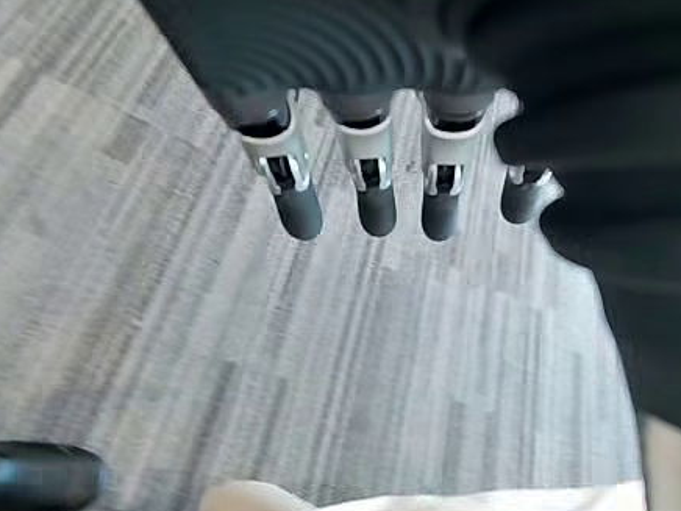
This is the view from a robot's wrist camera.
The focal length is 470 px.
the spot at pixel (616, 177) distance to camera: 5 centimeters
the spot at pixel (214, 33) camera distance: 8 centimeters
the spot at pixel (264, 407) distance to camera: 59 centimeters
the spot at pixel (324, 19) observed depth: 7 centimeters
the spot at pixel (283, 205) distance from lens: 16 centimeters
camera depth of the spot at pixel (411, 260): 77 centimeters
